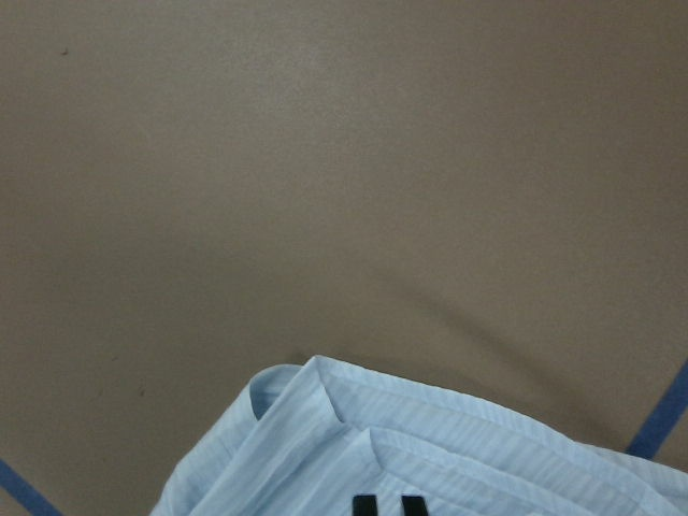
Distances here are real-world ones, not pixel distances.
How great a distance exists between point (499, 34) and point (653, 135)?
76 mm

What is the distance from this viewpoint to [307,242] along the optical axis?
0.225 metres

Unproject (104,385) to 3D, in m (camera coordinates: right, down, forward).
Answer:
(-0.112, 0.060, 0.232)

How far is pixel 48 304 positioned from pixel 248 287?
0.101 metres

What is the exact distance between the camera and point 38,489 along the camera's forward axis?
9.17 inches

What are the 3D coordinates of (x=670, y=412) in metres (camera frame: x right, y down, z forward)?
(0.127, 0.061, 0.194)

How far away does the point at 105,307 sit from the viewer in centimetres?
23.4

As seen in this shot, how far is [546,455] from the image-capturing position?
0.656ft

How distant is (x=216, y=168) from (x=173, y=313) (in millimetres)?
71

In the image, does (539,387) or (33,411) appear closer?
(539,387)

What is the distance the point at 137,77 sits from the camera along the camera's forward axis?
247 millimetres

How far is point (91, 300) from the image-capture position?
236mm

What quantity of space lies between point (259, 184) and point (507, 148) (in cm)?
11.2

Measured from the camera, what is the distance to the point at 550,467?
199mm

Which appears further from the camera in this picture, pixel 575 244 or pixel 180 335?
pixel 180 335

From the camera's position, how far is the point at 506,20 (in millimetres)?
215

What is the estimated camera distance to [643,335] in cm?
19.7

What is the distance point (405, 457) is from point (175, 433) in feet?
0.341

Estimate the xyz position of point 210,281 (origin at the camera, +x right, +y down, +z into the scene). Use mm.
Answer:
(-62, 11, 230)

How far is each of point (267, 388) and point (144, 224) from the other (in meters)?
0.097
